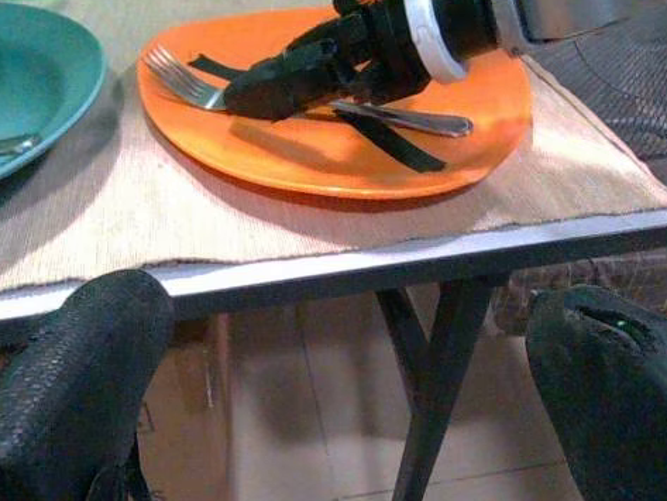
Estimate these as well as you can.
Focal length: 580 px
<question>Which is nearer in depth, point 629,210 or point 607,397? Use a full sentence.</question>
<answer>In the comparison between point 629,210 and point 607,397, the closer to the camera is point 607,397.</answer>
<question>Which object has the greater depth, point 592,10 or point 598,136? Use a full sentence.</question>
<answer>Comparing point 592,10 with point 598,136, the object at greater depth is point 598,136.</answer>
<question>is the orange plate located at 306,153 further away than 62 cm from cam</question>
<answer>no</answer>
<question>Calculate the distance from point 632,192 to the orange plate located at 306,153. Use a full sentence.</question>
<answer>Measured in 3D, the distance from point 632,192 to the orange plate located at 306,153 is 15.7 cm.</answer>
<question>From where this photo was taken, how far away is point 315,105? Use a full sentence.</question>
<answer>Point 315,105 sits 27.5 cm from the camera.</answer>
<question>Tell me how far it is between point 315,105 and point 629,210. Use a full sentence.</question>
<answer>In the real scene, point 315,105 and point 629,210 are separated by 15.4 cm, point to point.</answer>
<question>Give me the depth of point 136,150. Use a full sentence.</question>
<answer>Seen from the camera, point 136,150 lies at a depth of 28.0 cm.</answer>
